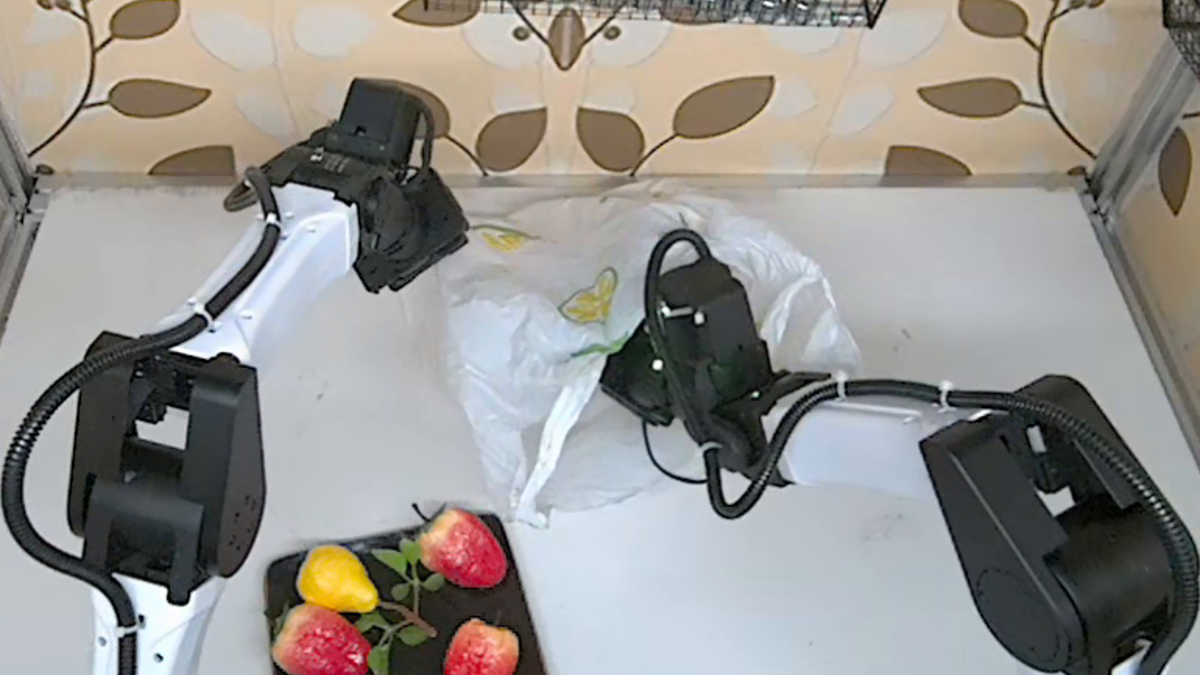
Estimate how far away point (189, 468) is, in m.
0.604
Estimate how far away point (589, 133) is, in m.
1.226
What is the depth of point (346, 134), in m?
0.838
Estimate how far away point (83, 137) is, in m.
1.231
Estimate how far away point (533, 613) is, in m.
0.916
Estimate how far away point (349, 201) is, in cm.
75.3
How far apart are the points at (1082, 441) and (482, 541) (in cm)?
47.1
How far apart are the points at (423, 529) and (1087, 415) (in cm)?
51.2
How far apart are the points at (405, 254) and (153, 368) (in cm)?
32.3
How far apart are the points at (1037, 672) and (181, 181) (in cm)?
96.1
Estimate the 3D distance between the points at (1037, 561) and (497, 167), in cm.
79.9
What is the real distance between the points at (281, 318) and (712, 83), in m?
0.643
